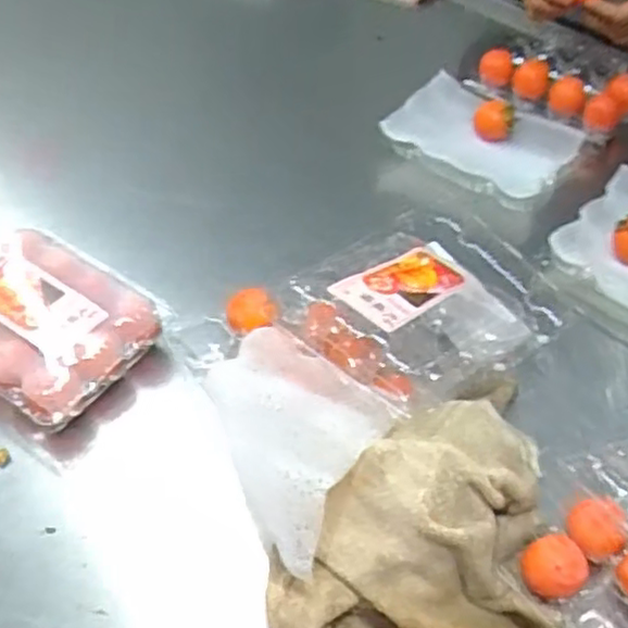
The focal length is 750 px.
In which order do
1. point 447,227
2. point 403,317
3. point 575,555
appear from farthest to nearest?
1. point 447,227
2. point 403,317
3. point 575,555

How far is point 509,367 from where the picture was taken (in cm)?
64.3

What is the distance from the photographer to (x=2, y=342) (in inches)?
24.21

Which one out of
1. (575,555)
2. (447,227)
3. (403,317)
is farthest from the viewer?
(447,227)

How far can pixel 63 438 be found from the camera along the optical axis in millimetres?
620

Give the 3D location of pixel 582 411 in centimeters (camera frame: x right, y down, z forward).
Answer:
(23.1, 8.4, 64.6)

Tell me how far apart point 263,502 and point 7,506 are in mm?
214

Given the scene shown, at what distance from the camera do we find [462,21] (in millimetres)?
1095

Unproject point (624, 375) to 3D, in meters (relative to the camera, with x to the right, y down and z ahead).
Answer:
(0.270, 0.054, 0.657)

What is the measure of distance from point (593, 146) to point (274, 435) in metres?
0.549

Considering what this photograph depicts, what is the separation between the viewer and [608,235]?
74.8 cm

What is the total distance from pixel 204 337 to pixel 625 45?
598 mm

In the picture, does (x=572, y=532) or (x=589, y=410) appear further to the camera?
(x=589, y=410)

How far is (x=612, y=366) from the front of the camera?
661 mm

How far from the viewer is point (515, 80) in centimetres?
91.5

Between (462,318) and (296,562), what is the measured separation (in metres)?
0.273

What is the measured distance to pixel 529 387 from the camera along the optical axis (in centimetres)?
64.9

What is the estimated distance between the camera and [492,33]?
3.491ft

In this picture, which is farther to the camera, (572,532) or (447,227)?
(447,227)

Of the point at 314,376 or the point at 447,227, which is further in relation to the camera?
the point at 447,227

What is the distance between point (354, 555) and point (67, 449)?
0.264 meters

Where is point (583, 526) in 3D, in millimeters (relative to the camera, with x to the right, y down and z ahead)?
(187, 147, 518)

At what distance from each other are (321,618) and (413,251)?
1.029 feet
